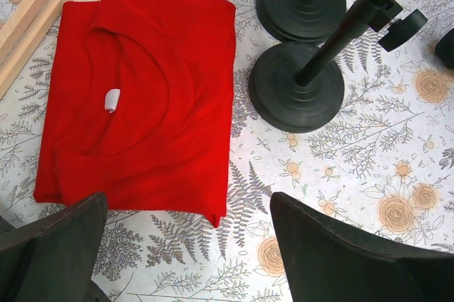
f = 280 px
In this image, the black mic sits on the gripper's right.
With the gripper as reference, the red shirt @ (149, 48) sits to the left.
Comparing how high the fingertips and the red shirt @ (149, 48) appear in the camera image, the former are lower.
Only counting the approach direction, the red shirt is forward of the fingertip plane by 0.21m.
